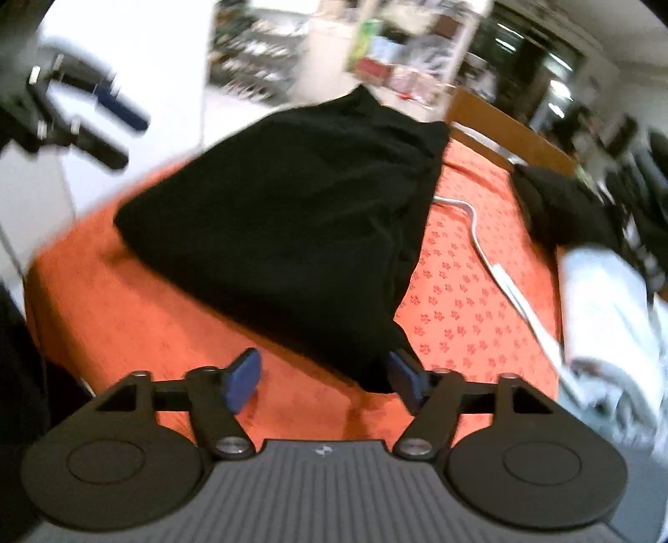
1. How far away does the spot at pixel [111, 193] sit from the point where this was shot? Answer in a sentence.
Seen from the camera, the spot at pixel [111, 193] lies at a depth of 1.192 meters.
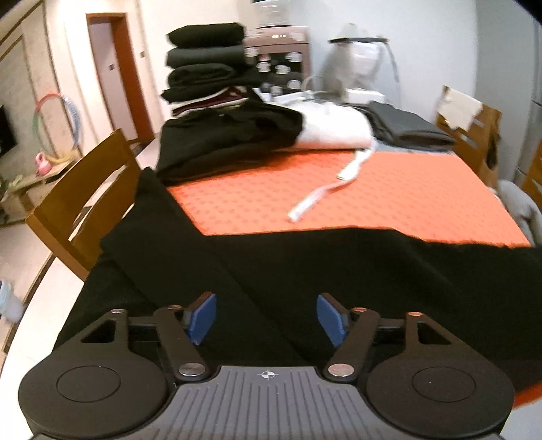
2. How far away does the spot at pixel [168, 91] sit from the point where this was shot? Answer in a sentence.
Seen from the camera, the spot at pixel [168, 91] lies at a depth of 0.550 meters.
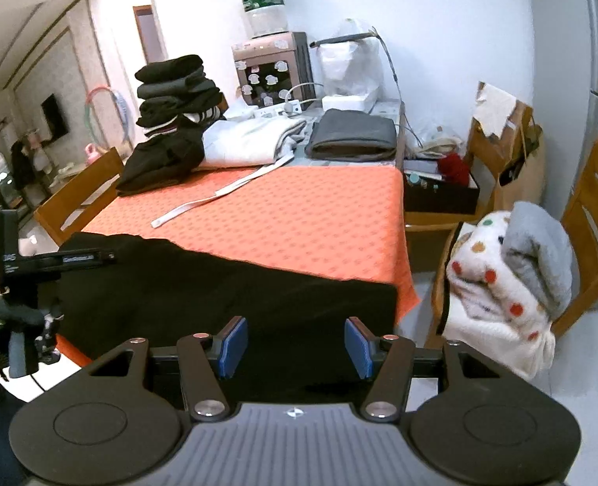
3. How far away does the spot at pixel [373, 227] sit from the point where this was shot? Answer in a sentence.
Seen from the camera, the spot at pixel [373, 227] lies at a depth of 0.467 meters.
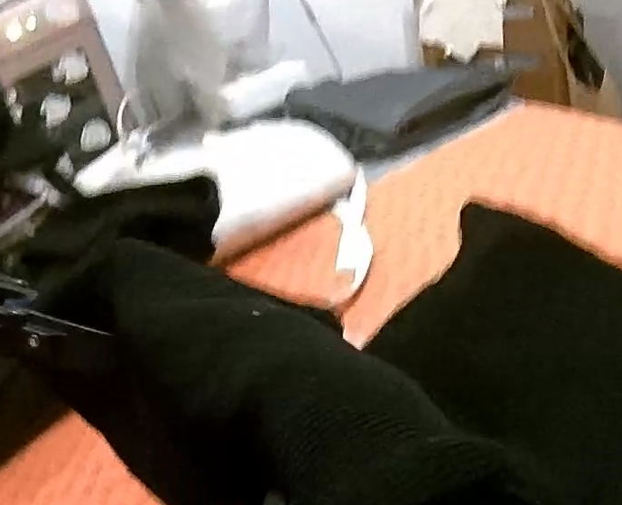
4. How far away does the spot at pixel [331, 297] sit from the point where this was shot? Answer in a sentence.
Seen from the camera, the spot at pixel [331, 297] lies at a depth of 0.547 meters.
